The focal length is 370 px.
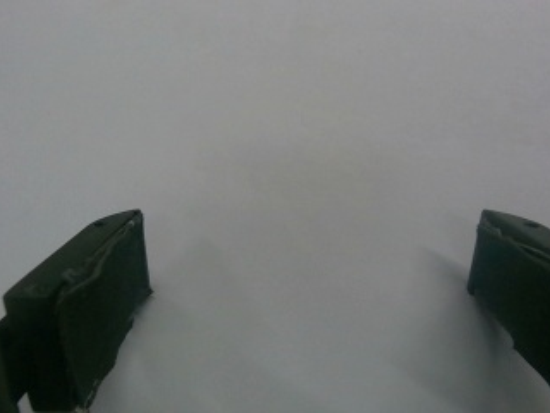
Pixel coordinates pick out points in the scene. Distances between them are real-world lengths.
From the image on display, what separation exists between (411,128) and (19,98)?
6.16 inches

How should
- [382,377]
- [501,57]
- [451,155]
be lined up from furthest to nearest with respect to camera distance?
[501,57] > [451,155] > [382,377]

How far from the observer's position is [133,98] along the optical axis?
15.1cm

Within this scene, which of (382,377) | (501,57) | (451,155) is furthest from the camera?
(501,57)

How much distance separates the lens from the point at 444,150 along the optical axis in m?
0.131

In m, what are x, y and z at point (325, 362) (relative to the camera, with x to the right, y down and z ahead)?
(0.013, 0.041, 0.097)

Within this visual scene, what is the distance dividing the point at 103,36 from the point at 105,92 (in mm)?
46

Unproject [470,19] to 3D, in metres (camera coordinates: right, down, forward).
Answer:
(0.098, -0.094, 0.186)

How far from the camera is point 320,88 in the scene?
0.503ft

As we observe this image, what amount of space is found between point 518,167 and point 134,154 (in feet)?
0.436

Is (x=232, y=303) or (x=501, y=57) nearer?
(x=232, y=303)

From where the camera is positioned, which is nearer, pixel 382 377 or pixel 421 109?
pixel 382 377

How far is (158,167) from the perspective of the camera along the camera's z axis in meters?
0.129

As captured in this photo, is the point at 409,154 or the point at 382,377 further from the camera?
the point at 409,154

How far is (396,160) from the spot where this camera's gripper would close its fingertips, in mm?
43

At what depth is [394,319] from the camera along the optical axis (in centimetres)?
10.3

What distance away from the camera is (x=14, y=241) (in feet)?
0.375

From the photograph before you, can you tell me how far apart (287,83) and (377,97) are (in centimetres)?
3.7

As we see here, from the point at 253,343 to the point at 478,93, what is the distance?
0.131 m

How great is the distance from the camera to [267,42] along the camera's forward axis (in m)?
0.175

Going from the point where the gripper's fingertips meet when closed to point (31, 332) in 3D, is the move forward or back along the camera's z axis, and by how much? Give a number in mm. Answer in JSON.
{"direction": "back", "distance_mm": 54}

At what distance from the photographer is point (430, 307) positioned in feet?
0.341

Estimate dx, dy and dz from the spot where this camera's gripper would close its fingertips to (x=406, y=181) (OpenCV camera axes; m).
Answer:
(0.034, -0.015, 0.011)

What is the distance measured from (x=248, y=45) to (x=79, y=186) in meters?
0.099

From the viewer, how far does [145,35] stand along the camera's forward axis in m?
0.181

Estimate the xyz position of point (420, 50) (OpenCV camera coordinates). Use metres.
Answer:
(0.066, -0.071, 0.170)

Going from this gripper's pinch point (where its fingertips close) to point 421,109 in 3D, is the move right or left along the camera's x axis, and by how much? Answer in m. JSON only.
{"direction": "right", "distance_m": 0.048}
